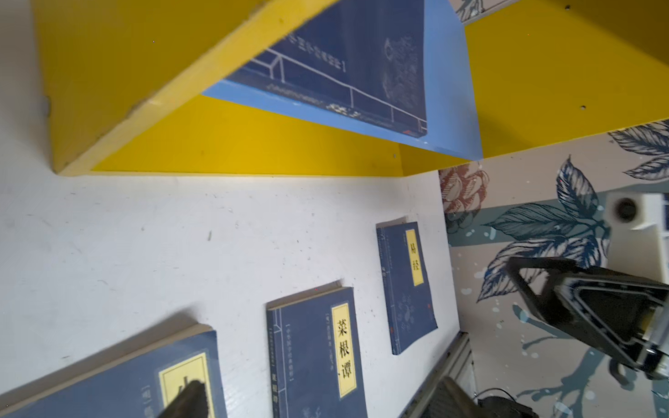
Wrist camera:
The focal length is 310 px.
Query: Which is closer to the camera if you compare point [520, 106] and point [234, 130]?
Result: Point [234, 130]
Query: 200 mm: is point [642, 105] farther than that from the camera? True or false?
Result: True
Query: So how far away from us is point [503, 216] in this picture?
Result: Approximately 778 mm
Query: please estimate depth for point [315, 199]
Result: Approximately 369 mm
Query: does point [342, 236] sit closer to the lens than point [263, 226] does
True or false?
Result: False
